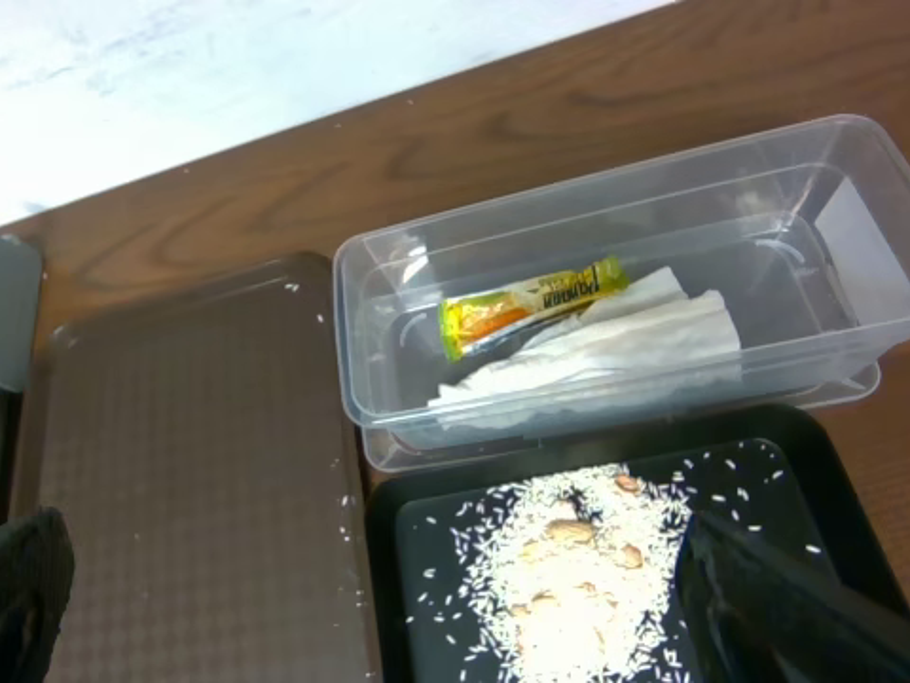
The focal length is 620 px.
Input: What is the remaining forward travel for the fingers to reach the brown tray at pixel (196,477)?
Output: Roughly 0.319 m
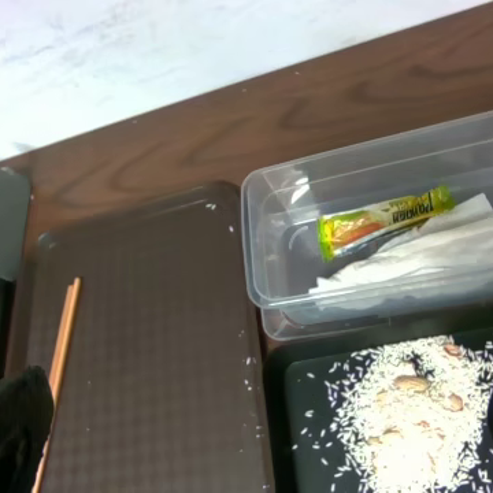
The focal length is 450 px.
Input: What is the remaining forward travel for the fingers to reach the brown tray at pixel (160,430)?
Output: Roughly 0.246 m
